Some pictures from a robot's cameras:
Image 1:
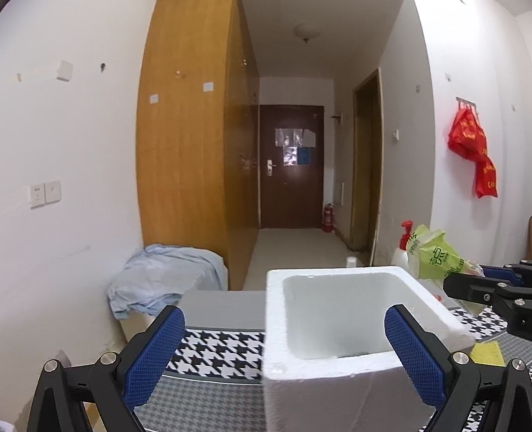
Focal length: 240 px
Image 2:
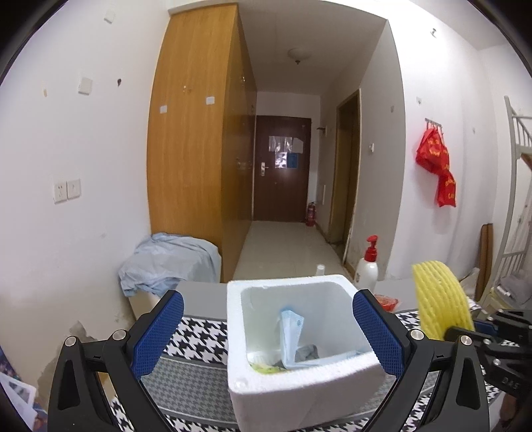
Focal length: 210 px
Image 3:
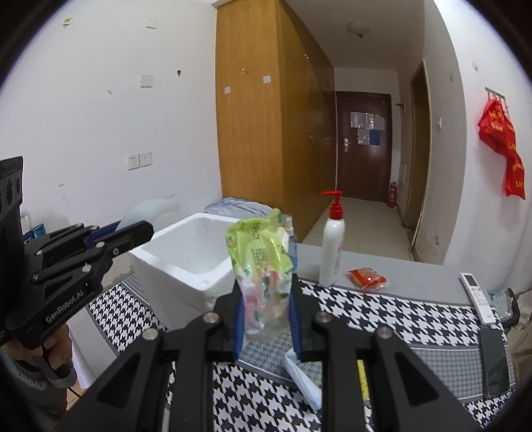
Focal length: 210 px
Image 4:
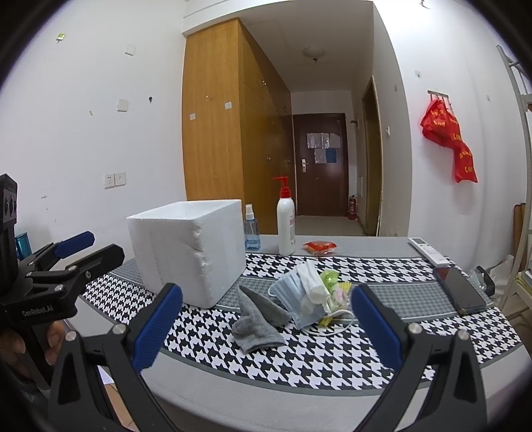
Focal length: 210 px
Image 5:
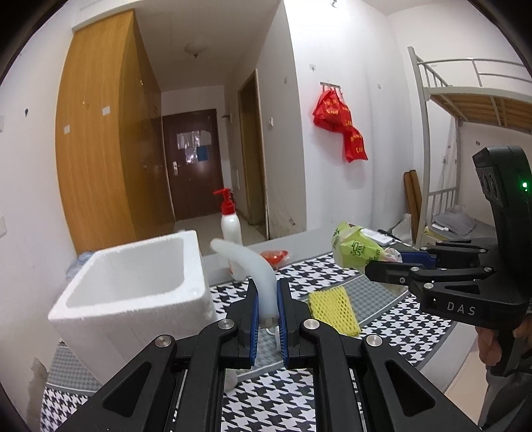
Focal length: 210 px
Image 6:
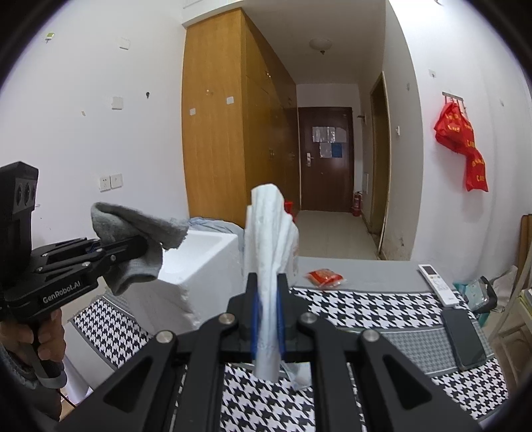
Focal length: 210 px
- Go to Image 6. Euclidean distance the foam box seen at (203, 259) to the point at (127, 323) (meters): 0.278
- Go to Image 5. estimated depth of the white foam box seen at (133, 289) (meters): 0.270
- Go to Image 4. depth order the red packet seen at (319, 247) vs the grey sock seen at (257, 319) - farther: red packet
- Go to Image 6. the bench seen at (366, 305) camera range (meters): 0.378
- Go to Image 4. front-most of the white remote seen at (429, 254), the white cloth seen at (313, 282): white cloth
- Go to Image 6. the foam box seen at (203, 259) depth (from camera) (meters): 0.284
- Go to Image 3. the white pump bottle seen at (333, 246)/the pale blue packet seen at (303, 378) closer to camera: pale blue packet
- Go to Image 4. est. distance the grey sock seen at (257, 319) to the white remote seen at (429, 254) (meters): 0.459
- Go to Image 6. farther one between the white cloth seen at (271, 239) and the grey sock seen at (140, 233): grey sock
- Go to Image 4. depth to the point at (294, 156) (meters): 3.848
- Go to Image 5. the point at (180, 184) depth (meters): 3.532
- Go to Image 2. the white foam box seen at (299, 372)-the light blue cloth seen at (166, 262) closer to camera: white foam box
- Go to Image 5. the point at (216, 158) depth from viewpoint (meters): 3.648
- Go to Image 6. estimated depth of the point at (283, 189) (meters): 2.724
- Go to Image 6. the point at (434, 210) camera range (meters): 1.035
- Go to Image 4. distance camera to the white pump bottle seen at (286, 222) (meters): 0.502
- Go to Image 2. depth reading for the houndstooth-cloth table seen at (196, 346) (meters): 0.336
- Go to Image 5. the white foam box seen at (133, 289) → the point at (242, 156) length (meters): 2.785
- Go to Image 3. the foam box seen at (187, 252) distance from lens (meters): 0.362
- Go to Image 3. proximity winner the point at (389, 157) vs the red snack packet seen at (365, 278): red snack packet seen at (365, 278)
